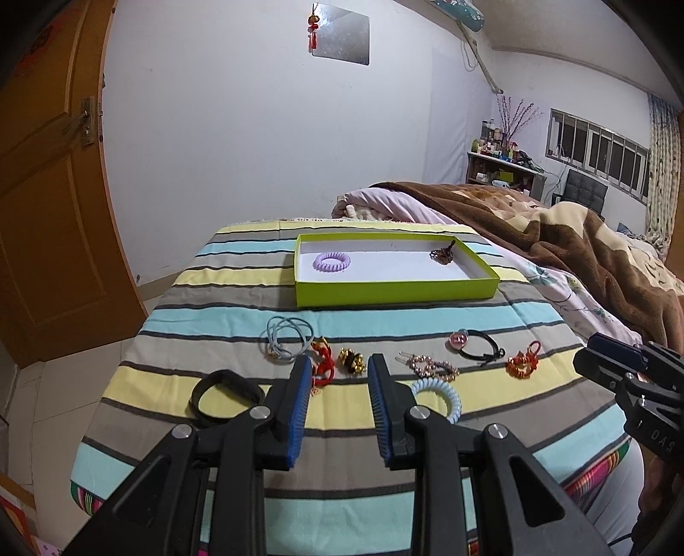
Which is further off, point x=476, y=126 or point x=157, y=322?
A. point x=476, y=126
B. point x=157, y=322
A
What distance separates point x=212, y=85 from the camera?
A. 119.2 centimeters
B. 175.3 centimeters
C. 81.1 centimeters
C
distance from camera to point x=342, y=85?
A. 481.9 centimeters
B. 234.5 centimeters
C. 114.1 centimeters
C
